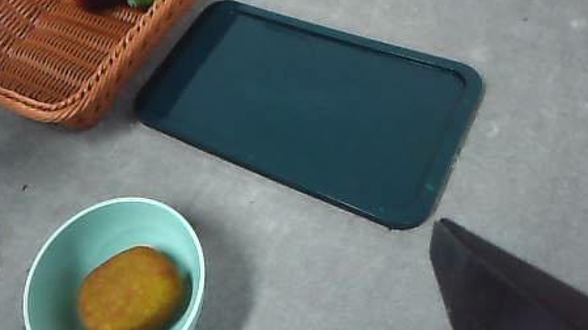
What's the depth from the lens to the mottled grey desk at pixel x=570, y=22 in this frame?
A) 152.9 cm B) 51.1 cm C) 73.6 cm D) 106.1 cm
B
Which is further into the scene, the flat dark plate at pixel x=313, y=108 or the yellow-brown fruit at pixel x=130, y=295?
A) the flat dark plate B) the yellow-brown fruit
A
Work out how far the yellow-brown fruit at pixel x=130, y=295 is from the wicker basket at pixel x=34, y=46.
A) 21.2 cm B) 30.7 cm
B
